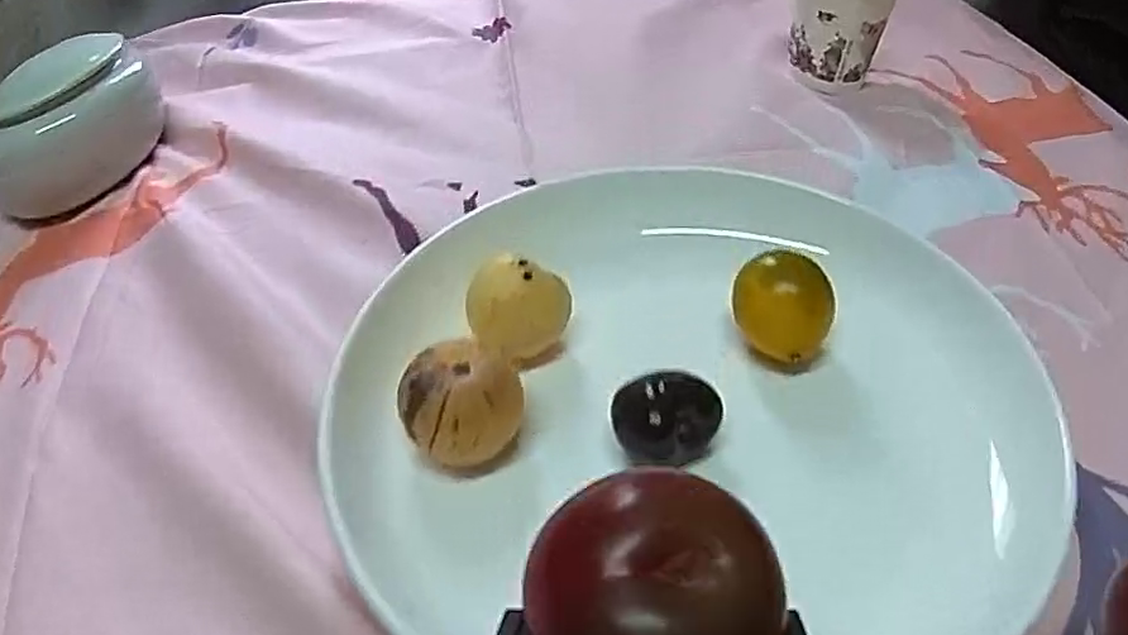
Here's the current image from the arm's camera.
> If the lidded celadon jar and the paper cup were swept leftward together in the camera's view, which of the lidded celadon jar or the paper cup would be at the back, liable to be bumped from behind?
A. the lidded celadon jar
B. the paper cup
B
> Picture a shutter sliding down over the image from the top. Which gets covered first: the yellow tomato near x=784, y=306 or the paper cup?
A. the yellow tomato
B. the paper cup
B
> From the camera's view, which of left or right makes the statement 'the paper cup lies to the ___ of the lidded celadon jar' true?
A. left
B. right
B
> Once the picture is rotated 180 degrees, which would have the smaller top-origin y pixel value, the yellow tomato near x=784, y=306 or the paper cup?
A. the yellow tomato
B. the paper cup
A
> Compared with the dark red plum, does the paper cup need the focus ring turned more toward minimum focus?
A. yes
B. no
B
